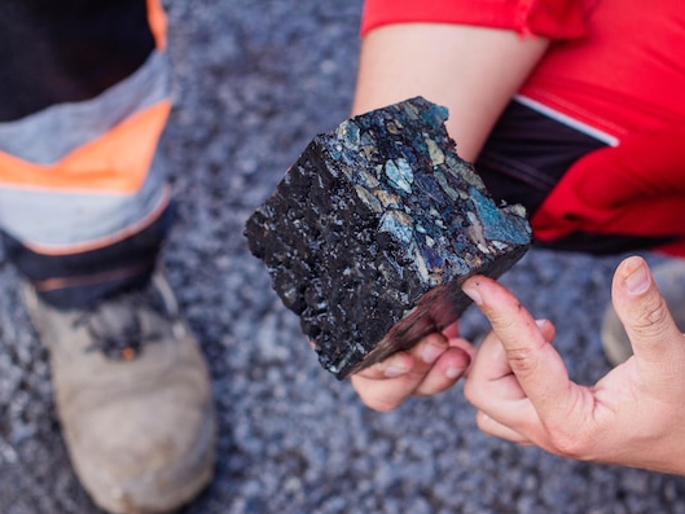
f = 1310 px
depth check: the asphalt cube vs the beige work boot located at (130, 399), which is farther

The beige work boot.

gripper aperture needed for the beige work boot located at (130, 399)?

11.3 centimeters.

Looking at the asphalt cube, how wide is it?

11.1 centimeters.

